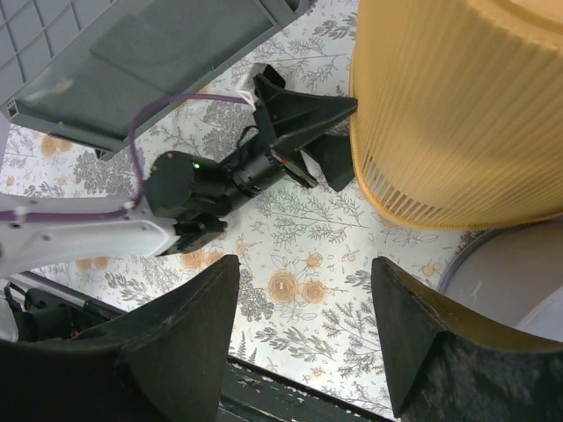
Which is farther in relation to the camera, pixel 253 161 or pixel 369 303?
pixel 369 303

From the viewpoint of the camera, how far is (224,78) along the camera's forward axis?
552 millimetres

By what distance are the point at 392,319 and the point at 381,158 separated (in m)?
0.166

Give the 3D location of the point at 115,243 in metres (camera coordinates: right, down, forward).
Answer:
(-0.163, 0.033, 0.386)

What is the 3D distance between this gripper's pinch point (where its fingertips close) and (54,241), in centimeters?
27.4

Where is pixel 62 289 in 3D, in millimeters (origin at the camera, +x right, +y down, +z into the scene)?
(-364, 131, 652)

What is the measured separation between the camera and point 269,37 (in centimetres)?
52.4

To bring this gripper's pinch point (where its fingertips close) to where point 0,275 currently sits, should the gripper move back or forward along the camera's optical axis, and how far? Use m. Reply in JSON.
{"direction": "forward", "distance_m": 0.156}

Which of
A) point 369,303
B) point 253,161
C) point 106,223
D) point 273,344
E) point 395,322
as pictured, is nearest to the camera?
point 395,322

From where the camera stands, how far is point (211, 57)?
0.532 m

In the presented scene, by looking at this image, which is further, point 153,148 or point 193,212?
point 153,148

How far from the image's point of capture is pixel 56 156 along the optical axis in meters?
0.686

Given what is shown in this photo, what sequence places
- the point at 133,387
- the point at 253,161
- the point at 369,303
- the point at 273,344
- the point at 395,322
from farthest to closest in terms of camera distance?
the point at 273,344, the point at 369,303, the point at 253,161, the point at 395,322, the point at 133,387

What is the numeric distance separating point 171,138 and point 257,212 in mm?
186

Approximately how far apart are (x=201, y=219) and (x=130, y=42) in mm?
225

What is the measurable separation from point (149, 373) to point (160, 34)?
0.478m

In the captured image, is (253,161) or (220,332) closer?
(220,332)

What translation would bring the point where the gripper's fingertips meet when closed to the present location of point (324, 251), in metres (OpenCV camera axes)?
(0.044, 0.031, 0.320)

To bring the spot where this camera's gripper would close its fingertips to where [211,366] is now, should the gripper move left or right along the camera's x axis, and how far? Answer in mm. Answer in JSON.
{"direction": "left", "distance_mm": 29}

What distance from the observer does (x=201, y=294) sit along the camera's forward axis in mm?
100

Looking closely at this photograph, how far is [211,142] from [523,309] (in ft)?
1.528

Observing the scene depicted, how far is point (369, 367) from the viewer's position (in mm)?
434

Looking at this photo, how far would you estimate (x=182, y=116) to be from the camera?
57.7 cm

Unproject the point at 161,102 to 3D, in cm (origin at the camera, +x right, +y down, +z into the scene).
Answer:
(-17.4, -15.8, 56.7)

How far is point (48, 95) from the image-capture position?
478 mm

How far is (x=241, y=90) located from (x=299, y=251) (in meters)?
0.206

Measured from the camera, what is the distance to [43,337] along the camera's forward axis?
577mm
